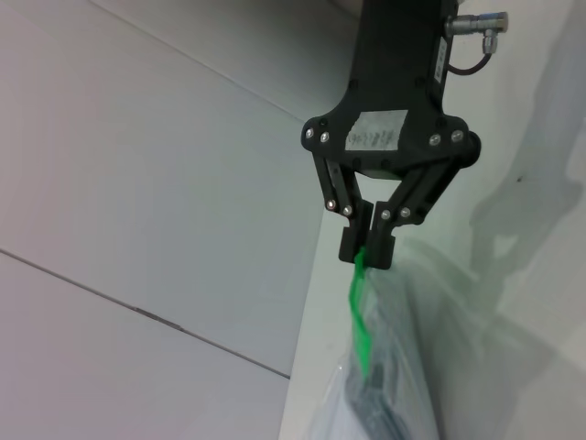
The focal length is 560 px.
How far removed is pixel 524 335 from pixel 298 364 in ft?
0.957

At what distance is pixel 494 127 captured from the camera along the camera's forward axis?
0.417m

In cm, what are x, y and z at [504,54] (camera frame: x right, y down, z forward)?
(17.5, -13.6, 45.5)

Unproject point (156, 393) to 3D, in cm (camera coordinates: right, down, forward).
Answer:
(-11.5, 15.1, 49.5)

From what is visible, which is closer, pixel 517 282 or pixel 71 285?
pixel 517 282

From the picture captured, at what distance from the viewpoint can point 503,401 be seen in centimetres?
29.7

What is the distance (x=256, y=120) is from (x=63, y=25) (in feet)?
0.844

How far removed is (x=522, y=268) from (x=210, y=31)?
0.602m

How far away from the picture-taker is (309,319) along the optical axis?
58.9cm

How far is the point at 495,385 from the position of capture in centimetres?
30.6

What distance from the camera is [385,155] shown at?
25.8cm

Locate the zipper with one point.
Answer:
(358, 313)

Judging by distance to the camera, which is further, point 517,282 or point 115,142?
point 115,142

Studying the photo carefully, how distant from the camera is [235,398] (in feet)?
1.732

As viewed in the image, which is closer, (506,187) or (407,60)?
(407,60)

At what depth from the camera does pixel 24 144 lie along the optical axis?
1.838 feet

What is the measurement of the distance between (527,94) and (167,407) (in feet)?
1.265

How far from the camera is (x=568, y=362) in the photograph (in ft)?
0.888
